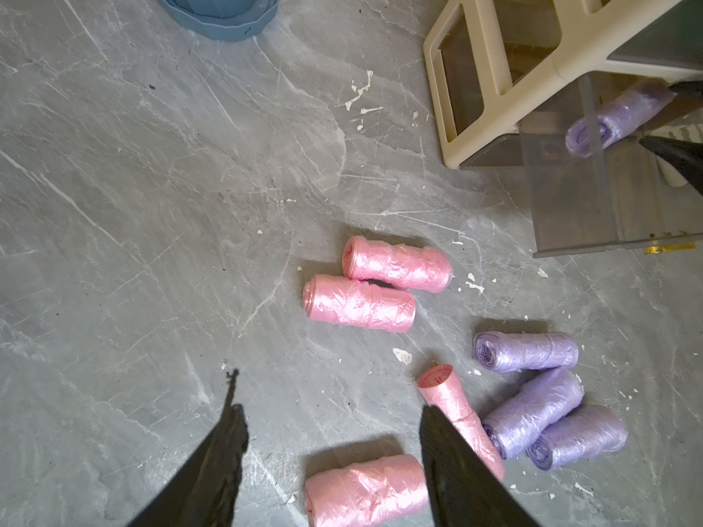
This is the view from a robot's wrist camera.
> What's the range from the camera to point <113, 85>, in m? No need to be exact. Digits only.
0.25
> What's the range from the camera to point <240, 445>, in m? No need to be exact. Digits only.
0.09
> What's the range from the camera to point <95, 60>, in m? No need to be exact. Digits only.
0.25
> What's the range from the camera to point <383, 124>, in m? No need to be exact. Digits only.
0.34
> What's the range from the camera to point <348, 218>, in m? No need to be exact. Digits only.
0.30
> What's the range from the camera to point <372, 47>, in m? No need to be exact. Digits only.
0.35
